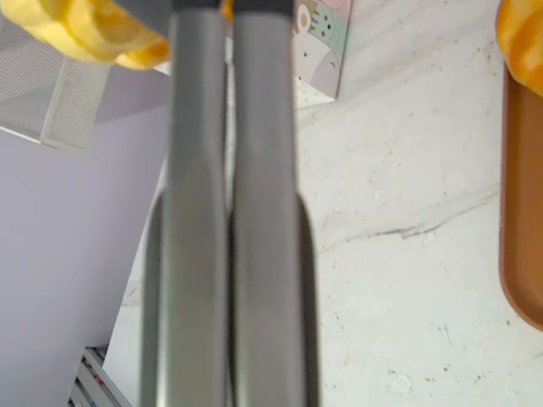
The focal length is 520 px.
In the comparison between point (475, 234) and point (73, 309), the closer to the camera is point (475, 234).
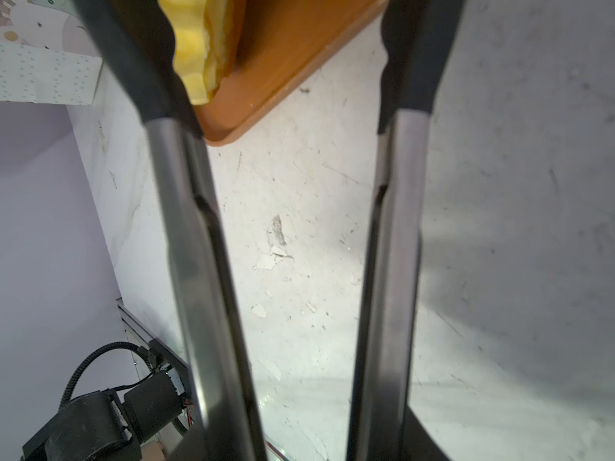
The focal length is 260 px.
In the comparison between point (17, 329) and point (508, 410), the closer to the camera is point (508, 410).
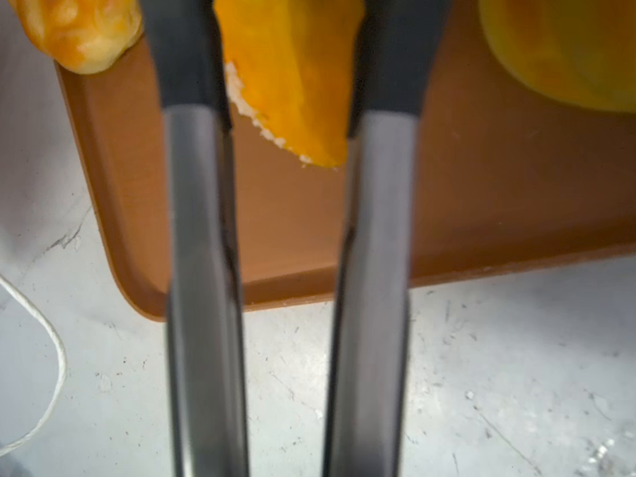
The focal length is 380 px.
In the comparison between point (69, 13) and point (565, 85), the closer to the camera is point (565, 85).
